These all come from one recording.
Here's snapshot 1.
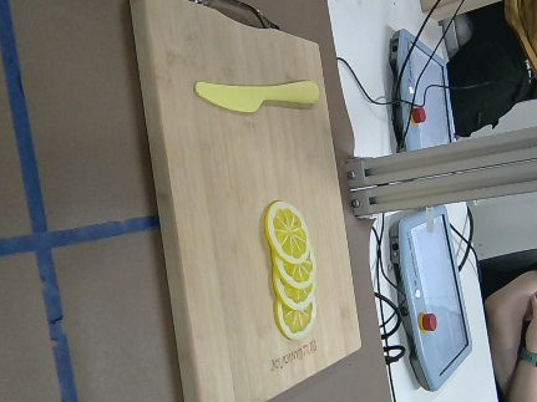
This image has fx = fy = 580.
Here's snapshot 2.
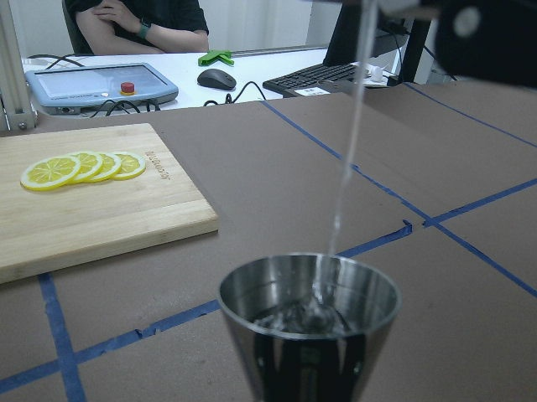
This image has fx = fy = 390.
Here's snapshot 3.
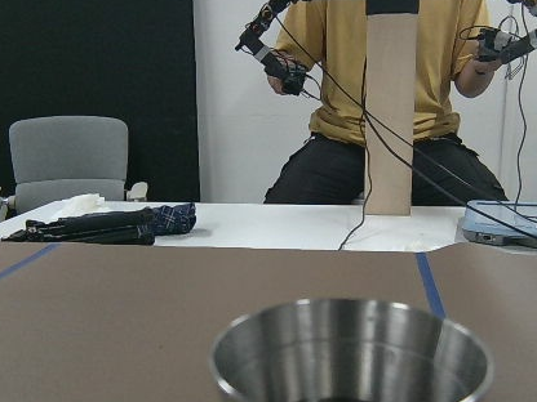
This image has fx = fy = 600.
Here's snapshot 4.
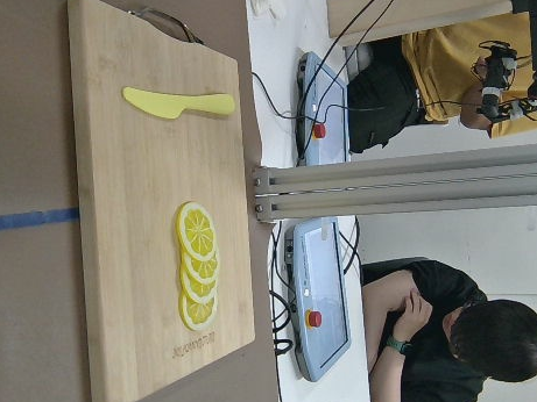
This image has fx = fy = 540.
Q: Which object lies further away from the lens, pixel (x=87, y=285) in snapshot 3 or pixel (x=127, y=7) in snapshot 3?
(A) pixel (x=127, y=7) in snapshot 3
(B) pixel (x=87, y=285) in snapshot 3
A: (A)
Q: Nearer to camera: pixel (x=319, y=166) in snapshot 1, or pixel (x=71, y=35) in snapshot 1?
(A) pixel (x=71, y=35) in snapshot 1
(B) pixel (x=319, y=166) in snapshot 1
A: (A)
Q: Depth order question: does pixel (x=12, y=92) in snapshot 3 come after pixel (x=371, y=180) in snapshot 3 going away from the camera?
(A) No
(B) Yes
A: (B)
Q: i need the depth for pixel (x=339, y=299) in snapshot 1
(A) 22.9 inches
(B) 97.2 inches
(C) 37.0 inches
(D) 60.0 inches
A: (A)
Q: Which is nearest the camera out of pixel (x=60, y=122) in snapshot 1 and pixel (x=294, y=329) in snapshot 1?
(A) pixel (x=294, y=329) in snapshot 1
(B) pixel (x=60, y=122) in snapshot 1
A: (B)
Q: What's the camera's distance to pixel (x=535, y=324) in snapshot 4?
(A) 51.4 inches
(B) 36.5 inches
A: (A)
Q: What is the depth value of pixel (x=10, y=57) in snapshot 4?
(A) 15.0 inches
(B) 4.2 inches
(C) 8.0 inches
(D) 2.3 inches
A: (A)
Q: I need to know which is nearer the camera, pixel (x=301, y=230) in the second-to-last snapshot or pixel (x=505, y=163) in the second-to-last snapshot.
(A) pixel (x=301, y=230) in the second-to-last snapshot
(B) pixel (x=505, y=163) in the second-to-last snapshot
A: (A)
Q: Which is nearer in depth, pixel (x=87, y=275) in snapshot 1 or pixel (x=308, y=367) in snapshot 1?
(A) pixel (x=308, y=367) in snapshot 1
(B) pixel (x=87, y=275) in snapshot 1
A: (B)
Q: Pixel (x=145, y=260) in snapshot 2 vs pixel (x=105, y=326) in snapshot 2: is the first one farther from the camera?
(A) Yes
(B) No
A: (A)
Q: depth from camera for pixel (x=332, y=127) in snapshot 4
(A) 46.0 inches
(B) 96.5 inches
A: (A)
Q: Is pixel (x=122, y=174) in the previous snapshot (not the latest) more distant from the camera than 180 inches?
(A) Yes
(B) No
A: (B)
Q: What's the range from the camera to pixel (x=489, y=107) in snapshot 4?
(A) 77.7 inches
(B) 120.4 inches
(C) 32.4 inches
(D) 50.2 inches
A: (D)
